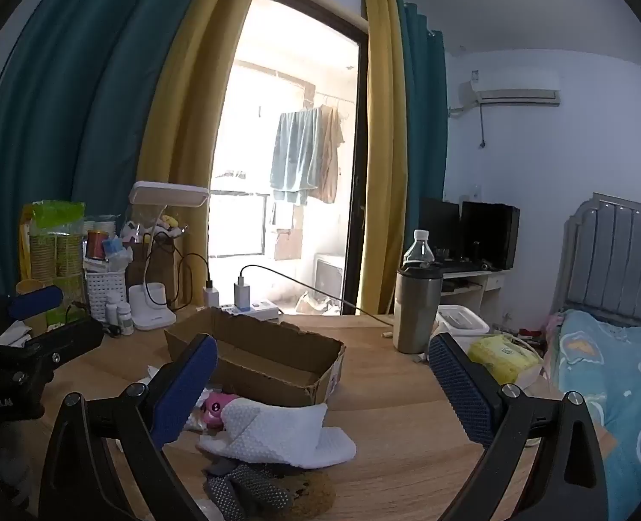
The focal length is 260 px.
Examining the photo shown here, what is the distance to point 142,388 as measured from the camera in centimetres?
6.1

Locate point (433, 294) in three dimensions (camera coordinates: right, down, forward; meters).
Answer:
(0.200, 0.060, 0.434)

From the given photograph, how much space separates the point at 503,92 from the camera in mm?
1435

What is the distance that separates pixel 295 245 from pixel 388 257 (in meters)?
1.384

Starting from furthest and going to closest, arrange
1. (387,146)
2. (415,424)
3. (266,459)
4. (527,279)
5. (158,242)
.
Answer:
(527,279)
(387,146)
(158,242)
(415,424)
(266,459)

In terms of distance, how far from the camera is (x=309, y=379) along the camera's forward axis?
1.232 feet

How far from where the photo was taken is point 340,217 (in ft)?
6.508

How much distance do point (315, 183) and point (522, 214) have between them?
163.1 centimetres

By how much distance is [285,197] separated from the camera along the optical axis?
1.921 meters

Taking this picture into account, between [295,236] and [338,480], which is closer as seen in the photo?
[338,480]

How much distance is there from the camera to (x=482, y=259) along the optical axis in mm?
1628

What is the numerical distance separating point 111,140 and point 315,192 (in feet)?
4.745

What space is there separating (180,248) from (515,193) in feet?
7.249

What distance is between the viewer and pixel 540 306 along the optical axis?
1.493 meters

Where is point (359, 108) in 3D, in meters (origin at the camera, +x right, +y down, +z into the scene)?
(0.216, -0.845, 1.280)

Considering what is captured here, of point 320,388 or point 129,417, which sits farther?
point 320,388

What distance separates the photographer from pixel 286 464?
0.193 metres

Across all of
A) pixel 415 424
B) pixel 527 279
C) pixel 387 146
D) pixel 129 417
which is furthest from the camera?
pixel 527 279

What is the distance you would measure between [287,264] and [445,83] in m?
2.091

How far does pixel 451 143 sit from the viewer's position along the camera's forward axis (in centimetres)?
200.3

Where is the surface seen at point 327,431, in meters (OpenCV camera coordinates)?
(0.008, 0.194, 0.254)

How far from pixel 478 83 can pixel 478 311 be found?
1.890 m
